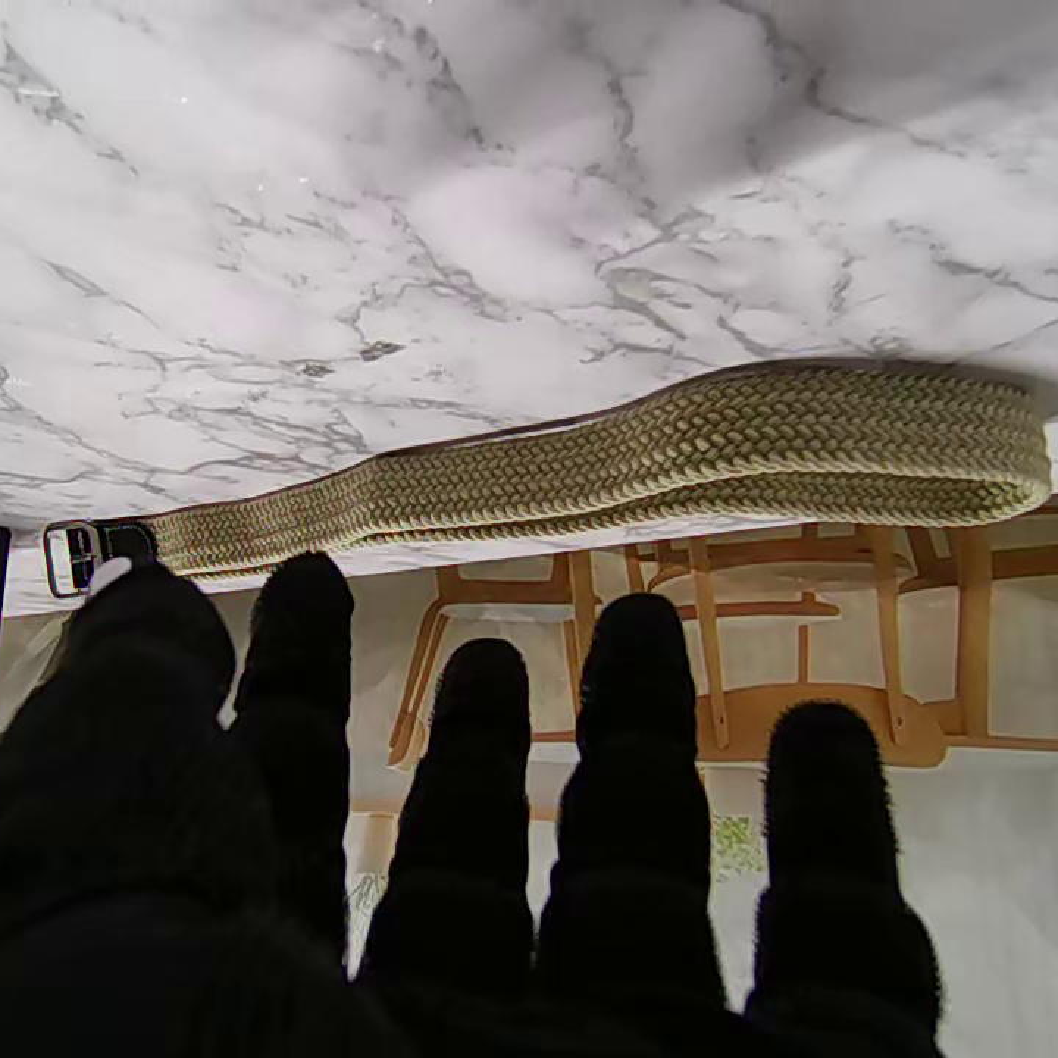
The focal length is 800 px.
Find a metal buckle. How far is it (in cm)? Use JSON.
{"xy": [77, 531], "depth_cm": 43.7}
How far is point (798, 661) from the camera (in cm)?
59.6
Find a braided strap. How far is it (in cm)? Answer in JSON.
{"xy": [770, 438], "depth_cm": 23.4}
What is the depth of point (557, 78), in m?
0.134
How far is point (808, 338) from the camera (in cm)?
22.3
